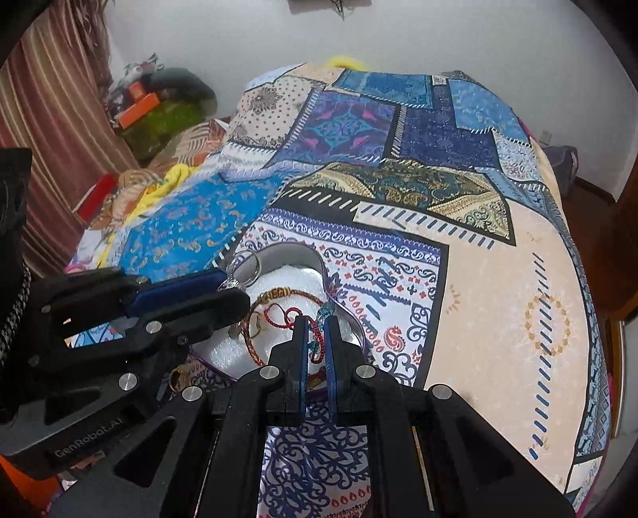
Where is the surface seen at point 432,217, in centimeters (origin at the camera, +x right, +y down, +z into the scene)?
(10.8, -4.1, 19.8)

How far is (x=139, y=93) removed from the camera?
0.906m

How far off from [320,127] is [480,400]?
48.9cm

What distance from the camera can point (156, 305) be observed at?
10.3 centimetres

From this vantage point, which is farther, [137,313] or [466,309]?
[466,309]

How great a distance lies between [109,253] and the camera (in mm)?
320

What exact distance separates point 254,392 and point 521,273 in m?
0.219

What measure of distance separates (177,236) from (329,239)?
0.171 meters

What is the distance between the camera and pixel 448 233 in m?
0.188

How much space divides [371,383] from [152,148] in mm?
1783

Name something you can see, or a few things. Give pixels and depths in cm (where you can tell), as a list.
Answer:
- red braided thread bracelet [315, 332]
- orange box [138, 107]: 96.6 cm

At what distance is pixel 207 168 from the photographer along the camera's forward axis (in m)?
0.466

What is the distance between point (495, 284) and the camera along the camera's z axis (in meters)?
0.156

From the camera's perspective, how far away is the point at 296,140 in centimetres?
43.0

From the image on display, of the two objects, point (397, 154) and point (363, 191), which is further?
point (397, 154)

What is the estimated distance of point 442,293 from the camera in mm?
160

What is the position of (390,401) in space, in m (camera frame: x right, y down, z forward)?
(0.023, 0.041, 0.062)

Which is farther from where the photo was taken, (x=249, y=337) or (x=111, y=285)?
(x=249, y=337)
